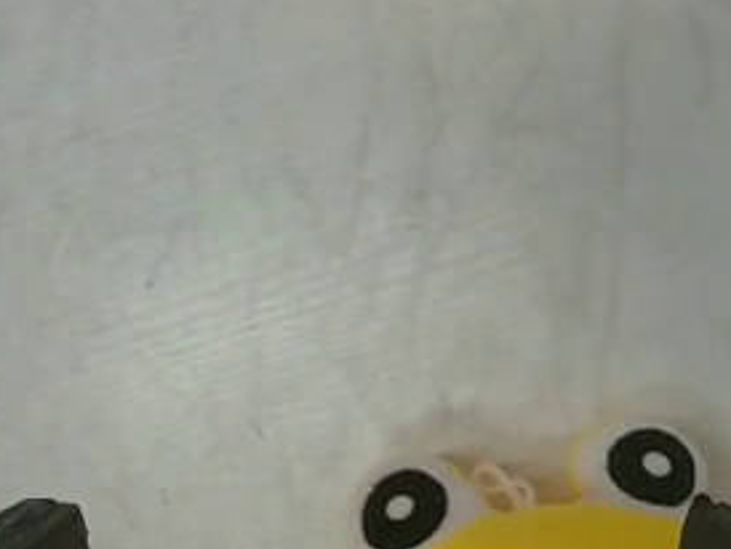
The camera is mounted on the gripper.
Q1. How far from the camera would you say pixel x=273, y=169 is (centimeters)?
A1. It's 32.9 centimeters away.

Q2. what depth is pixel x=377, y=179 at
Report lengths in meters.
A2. Close to 0.322 meters.

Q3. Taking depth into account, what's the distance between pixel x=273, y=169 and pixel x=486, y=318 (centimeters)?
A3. 8.1 centimeters or so.

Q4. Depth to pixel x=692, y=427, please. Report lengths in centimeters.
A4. Its depth is about 29.6 centimeters.

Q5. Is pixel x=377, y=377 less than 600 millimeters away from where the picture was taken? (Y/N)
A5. Y.

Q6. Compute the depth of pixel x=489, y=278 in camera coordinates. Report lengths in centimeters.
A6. Close to 31.2 centimeters.

